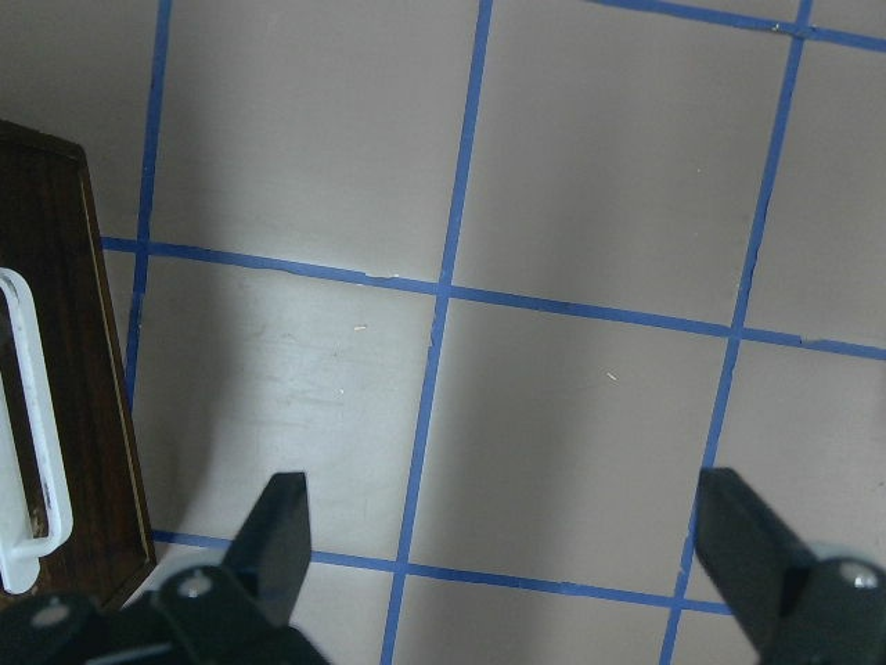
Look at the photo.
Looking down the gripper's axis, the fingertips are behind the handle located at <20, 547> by 17.2 cm.
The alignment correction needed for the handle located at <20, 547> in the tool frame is 25.6 cm to the left and 12.1 cm down.
